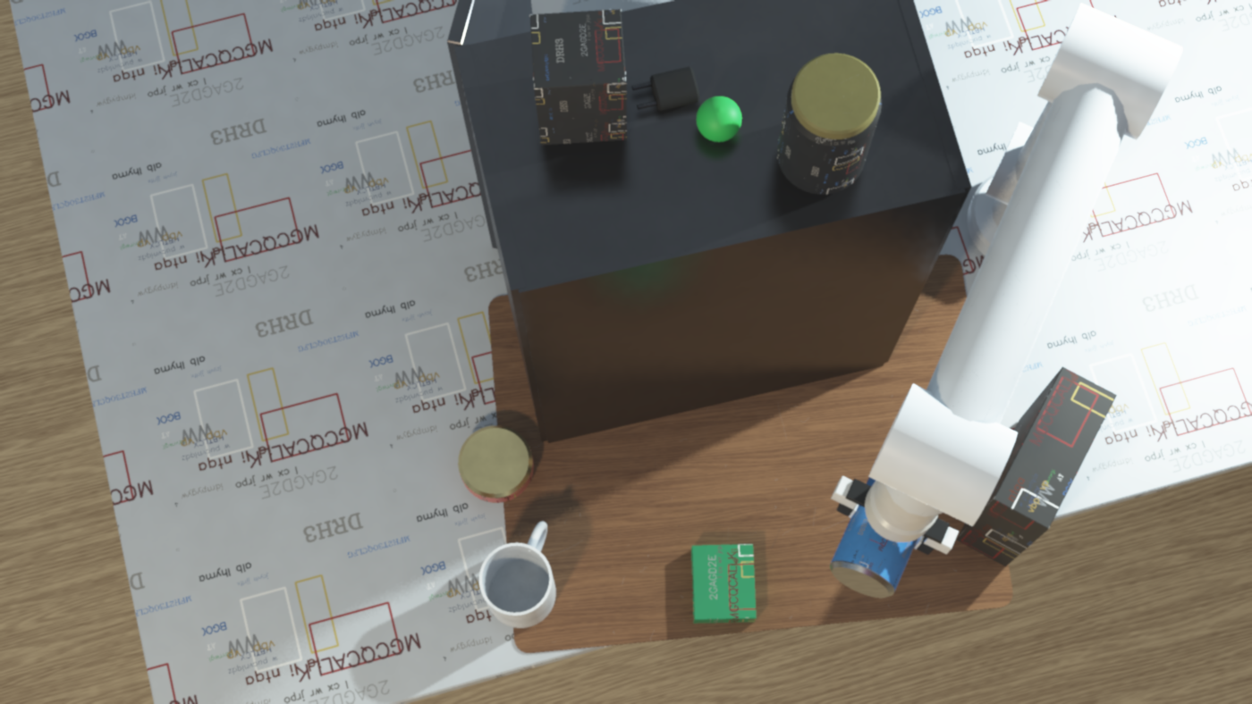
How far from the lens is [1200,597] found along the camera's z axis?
2.98 metres

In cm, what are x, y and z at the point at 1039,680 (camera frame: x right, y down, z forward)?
(66.3, 52.6, 294.5)

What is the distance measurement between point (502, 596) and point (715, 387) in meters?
0.34

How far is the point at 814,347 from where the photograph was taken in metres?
2.00

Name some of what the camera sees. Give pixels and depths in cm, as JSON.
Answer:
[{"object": "box", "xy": [579, 76], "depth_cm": 152.2}]

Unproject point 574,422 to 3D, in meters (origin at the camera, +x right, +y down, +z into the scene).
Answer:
(-0.058, 0.079, 2.067)

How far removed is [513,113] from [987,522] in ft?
2.31

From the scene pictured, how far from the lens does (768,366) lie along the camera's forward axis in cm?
203.6

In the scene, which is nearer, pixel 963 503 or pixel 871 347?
pixel 963 503

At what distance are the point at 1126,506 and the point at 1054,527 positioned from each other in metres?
0.12

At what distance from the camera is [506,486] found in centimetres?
208.3

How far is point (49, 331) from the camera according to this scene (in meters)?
3.12

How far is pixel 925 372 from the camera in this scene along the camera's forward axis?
2.15 meters

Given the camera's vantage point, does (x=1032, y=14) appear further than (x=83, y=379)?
No

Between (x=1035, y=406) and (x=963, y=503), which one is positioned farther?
(x=1035, y=406)

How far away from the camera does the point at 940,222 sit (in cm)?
168.5

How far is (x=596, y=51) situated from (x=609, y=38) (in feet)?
0.05

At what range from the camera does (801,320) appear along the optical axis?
74.37 inches
